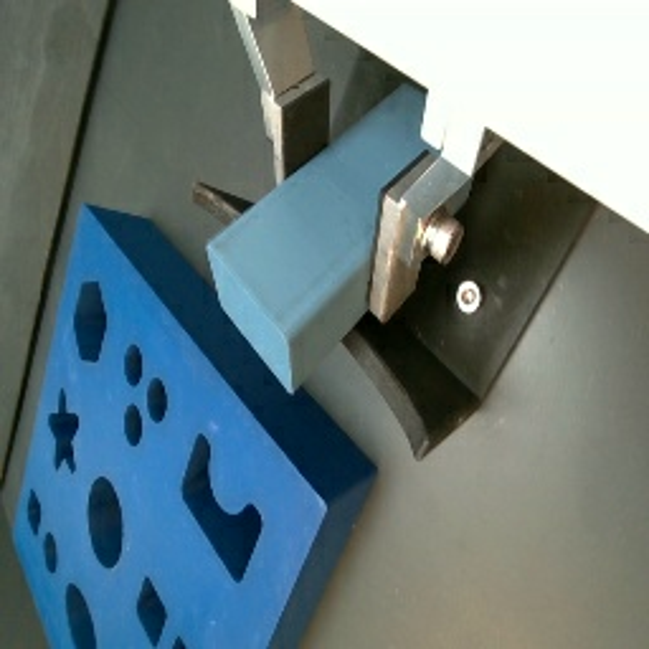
depth of the spot at pixel (150,264)
I need it in cm. Answer in a sentence.
The spot at pixel (150,264) is at a depth of 24.6 cm.
depth of the spot at pixel (249,92)
I need it in cm. Answer in a sentence.
The spot at pixel (249,92) is at a depth of 24.8 cm.
depth of the spot at pixel (597,368)
I need it in cm. Answer in a sentence.
The spot at pixel (597,368) is at a depth of 14.9 cm.
depth of the spot at pixel (394,612)
I need it in cm. Answer in a sentence.
The spot at pixel (394,612) is at a depth of 19.4 cm.
depth of the spot at pixel (645,457)
I need it in cm. Answer in a sentence.
The spot at pixel (645,457) is at a depth of 14.1 cm.
depth of the spot at pixel (624,325)
I need it in cm. Answer in a sentence.
The spot at pixel (624,325) is at a depth of 14.5 cm.
Checking: how far is the spot at pixel (315,46) from my camera right now in cm? Answer in a sentence.
Relative to the camera, the spot at pixel (315,46) sits at a depth of 22.1 cm.
